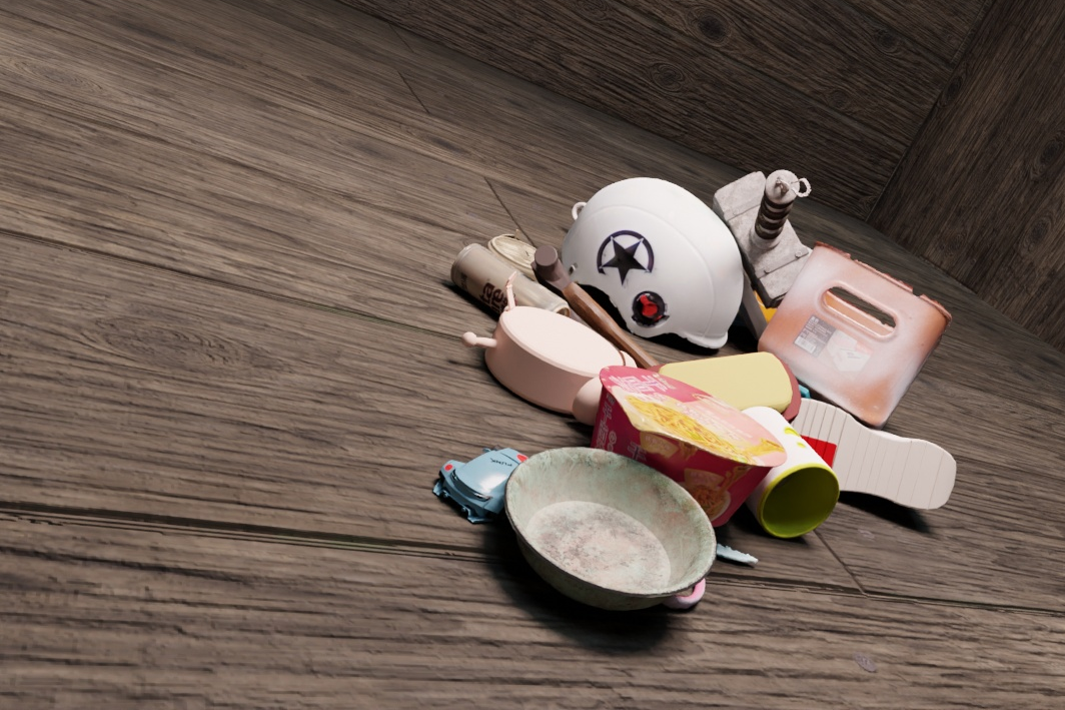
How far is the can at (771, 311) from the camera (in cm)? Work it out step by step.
Opposite edges: (805, 246), (761, 319)
Real span across the line of sight ≈ 13.9 cm
Span in the image = √((805 − 761)² + (319 − 246)²) = 85 px
Focal length ≈ 920 px
Depth = focal length × real span / span in the image = 920 × 13.9 / 85 = 150.4 cm
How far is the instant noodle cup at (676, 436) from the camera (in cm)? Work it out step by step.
Opposite edges: (599, 375), (760, 482)
Real span across the line of sight ≈ 16.9 cm
Span in the image = √((760 − 599)² + (482 − 375)²) = 193 px
Depth = focal length × real span / span in the image = 920 × 16.9 / 193 = 80.6 cm
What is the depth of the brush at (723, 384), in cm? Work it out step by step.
Opposite edges: (658, 368), (800, 400)
Real span across the line of sight ≈ 14.8 cm
Span in the image = √((800 − 658)² + (400 − 368)²) = 146 px
Depth = focal length × real span / span in the image = 920 × 14.8 / 146 = 93.3 cm
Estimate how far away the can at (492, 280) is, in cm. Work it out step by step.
Opposite edges: (466, 245), (570, 316)
Real span across the line of sight ≈ 13.9 cm
Span in the image = √((570 − 466)² + (316 − 245)²) = 126 px
Depth = focal length × real span / span in the image = 920 × 13.9 / 126 = 101.5 cm
